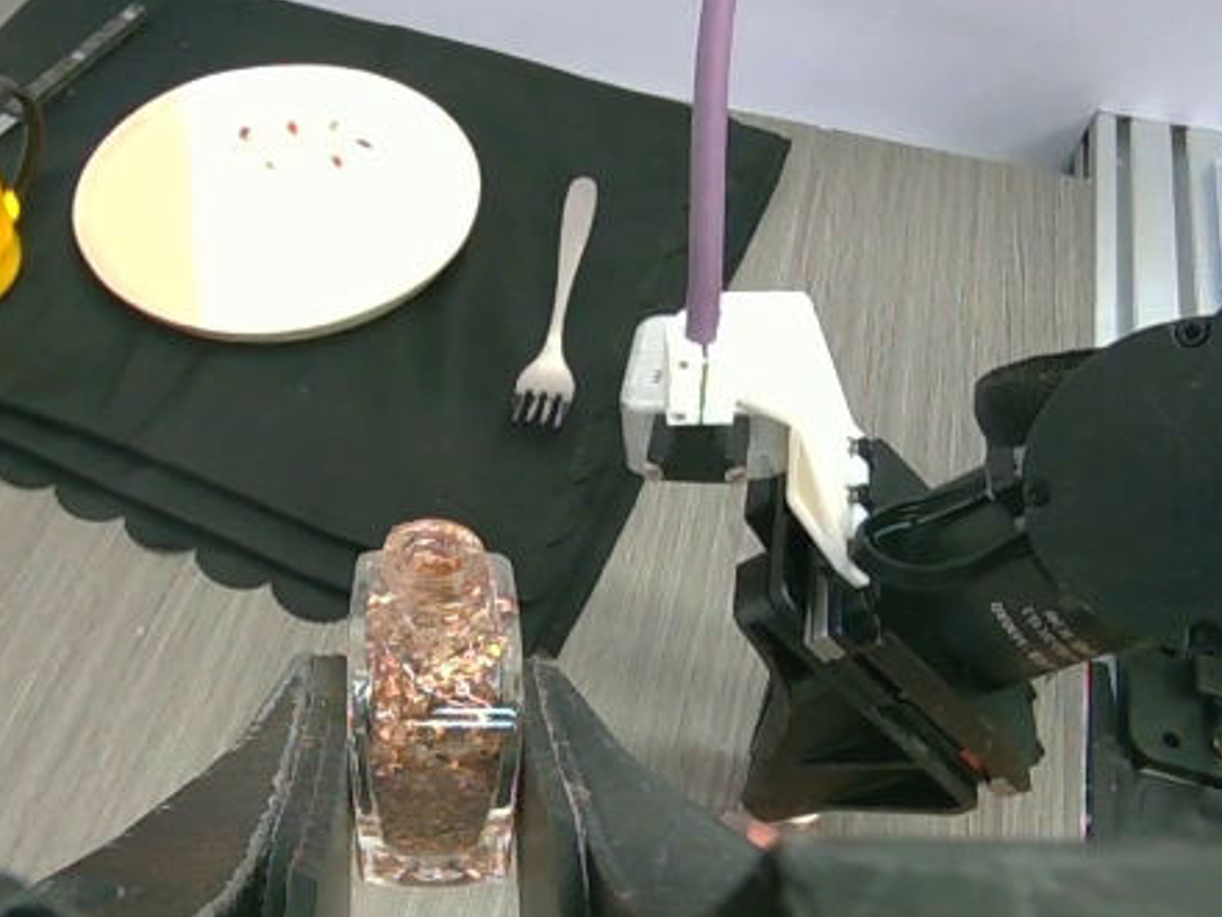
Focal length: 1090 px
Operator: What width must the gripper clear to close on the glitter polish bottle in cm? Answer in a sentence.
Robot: That'd be about 1.8 cm.
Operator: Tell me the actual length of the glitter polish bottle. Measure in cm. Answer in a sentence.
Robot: That's around 4.5 cm.
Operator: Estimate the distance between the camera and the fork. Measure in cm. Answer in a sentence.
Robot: I'd estimate 50.3 cm.
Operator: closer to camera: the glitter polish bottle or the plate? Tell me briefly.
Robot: The glitter polish bottle, I think.
